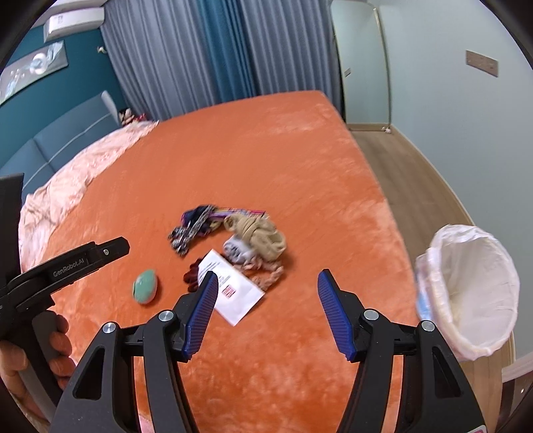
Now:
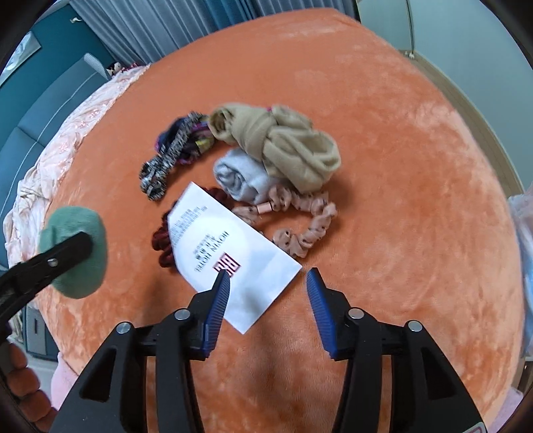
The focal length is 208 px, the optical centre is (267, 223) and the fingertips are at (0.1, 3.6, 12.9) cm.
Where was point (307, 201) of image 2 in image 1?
[270, 264]
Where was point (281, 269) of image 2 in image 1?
[255, 295]
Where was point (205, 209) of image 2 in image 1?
[219, 263]
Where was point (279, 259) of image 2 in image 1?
[254, 290]
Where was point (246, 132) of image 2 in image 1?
[243, 230]
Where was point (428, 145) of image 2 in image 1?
[346, 233]
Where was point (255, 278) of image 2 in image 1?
[241, 297]
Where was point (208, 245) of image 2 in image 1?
[221, 281]
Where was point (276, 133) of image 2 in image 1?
[256, 232]
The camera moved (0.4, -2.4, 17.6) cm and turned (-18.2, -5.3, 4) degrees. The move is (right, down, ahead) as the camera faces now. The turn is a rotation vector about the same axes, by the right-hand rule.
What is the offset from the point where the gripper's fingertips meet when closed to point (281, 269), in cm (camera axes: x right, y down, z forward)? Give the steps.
Same point in image 1: (255, 295)
Lens distortion: too large to triangulate
Depth by eye ≈ 14.3 cm
Right of the camera = (x - centre x) × depth / focal length = (281 - 267) × 14.3 / 208 = 1.0 cm
Down from the camera = (y - centre y) × depth / focal length = (269 - 223) × 14.3 / 208 = 3.2 cm
From the fingertips = (right, down, depth) - fingertips = (1.0, 3.2, 14.3) - (0.1, 3.6, 12.9) = (0.9, -0.4, 1.4) cm
Between the fingers? maybe
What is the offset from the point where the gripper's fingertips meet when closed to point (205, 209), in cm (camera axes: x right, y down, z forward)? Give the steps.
Same point in image 1: (219, 263)
Lens distortion: small
Corrected for the turn = (219, 263) rotated by (18.2, 5.3, -4) degrees = (240, 199)
Disparity in x = 240 - 205 = 35 px
Pixels from centre = 240 - 267 = -27 px
Depth = (focal length × move right - pixels from centre × move ahead) / disparity = (208 × 0.4 - (-27) × 17.6) / 35 = (83.2 - (-475.2)) / 35 = 558.4 / 35 = 16.0 cm
Right of the camera ≈ -5.0 cm
Down from the camera ≈ -1.2 cm
From the fingertips = (right, down, depth) - fingertips = (-5.0, -1.2, 16.0) - (0.1, 3.6, 12.9) = (-5.1, -4.8, 3.1) cm
Between the fingers? no
